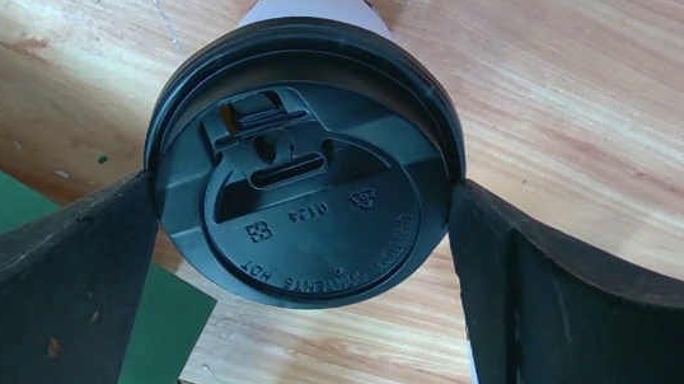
(1) How far is the black lid from my fingertips? In inches, please. Return JSON.
Solution: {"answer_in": 0.8}
